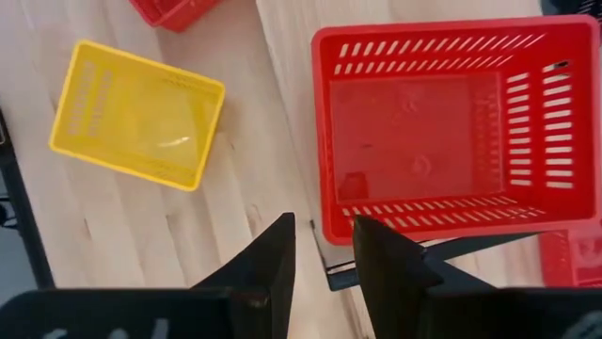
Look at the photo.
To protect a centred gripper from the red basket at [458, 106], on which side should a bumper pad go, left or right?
Right
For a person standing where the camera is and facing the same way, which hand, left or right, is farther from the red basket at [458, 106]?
Left
